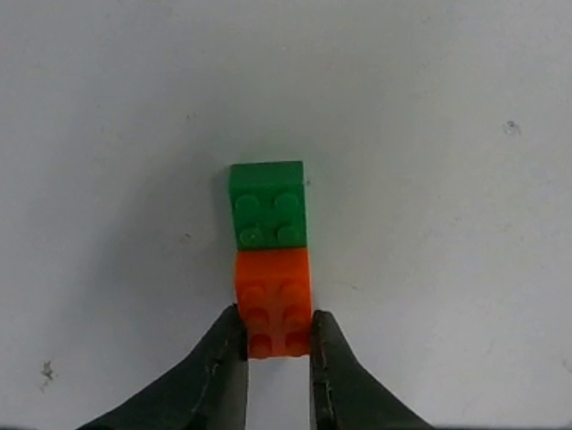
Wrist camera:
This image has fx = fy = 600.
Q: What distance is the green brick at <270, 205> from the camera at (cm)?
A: About 12.6 cm.
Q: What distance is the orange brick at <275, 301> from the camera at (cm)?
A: About 13.0 cm.
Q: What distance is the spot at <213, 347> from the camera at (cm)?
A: About 11.2 cm.
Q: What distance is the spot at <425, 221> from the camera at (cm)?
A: About 13.8 cm.
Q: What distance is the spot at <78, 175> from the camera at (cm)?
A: About 13.2 cm.
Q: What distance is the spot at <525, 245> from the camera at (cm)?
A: About 14.2 cm.
